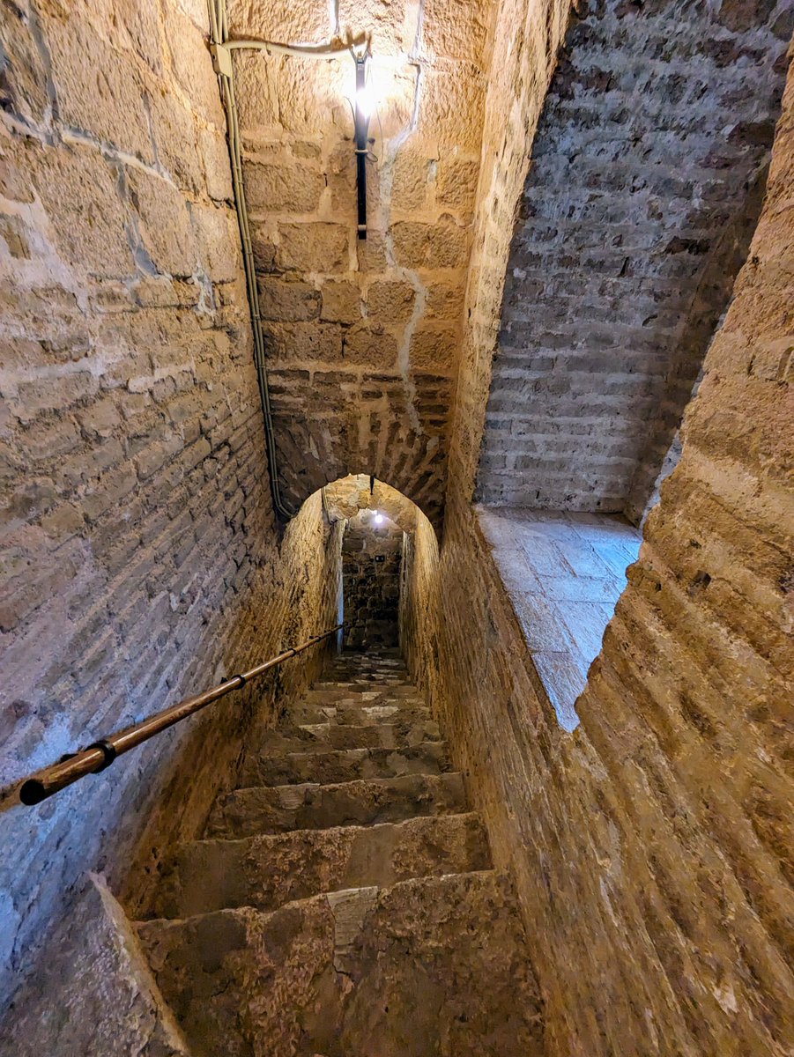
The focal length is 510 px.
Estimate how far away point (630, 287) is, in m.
1.33
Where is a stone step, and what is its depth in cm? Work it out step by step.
Position in the image: (319, 863)
Edge pixels: (160, 886), (485, 838)
Size in pixels = sqrt((485 - 160)**2 + (886 - 838)**2) = 329 px
Physical size ~ 82.0 cm
Distance from the camera = focal length * physical size / size in pixels = 510 * 82.0 / 329 = 127.1 cm
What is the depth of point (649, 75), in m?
1.03
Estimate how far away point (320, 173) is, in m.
1.67
